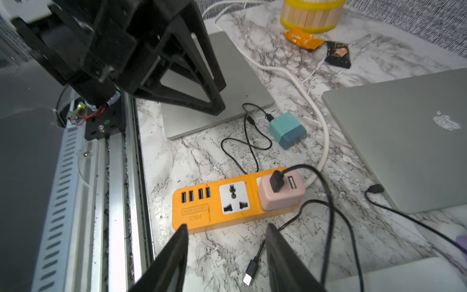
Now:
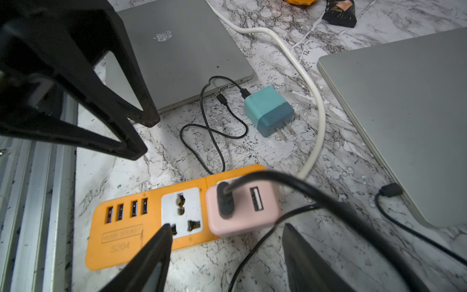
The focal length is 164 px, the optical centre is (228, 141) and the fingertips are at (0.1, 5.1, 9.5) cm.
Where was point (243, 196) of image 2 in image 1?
[284, 181]
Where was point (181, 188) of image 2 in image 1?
[232, 181]
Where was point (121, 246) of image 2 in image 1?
[195, 217]
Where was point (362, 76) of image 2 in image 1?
[356, 108]
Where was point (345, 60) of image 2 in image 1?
[344, 95]
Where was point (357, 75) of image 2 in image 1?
[352, 107]
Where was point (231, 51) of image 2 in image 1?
[256, 84]
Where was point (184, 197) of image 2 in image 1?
[234, 187]
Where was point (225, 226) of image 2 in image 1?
[275, 196]
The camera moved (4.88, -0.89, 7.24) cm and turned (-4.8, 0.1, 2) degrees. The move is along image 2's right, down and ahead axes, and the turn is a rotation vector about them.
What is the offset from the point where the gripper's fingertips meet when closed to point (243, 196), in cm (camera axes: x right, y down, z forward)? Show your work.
In image 1: (284, 181)
Lens distortion: small
Corrected for the turn = (284, 181) rotated by (4.8, -0.1, -2) degrees = (284, 165)
Disparity in x = 284 - 243 = 41 px
Pixels from centre = 284 - 228 = 56 px
Depth = (focal length * move right - pixels from centre * move ahead) / disparity = (164 * 4.88 - 56 * 7.24) / 41 = (800.32 - 405.44) / 41 = 394.88 / 41 = 9.6 cm
Right of the camera: about 0.9 cm
Down from the camera: about 3.0 cm
Offset = (right, down, depth) - fingertips = (0.9, 3.0, 9.6) - (0.1, 5.1, 9.5) = (0.8, -2.1, 0.1) cm
If I closed now, would that point be between the fingertips? maybe
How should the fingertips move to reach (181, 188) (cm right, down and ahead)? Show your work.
In image 1: (232, 181)
Lens distortion: small
Corrected for the turn = (232, 181) rotated by (4.8, -0.1, -2) degrees = (233, 167)
Disparity in x = 233 - 181 = 52 px
Pixels from centre = 233 - 228 = 5 px
Depth = (focal length * move right - pixels from centre * move ahead) / disparity = (164 * 4.88 - 5 * 7.24) / 52 = (800.32 - 36.2) / 52 = 764.12 / 52 = 14.7 cm
Right of the camera: about -4.2 cm
Down from the camera: about 3.9 cm
Offset = (right, down, depth) - fingertips = (-4.2, 3.9, 14.7) - (0.1, 5.1, 9.5) = (-4.3, -1.2, 5.2) cm
If I closed now, would that point be between the fingertips? no
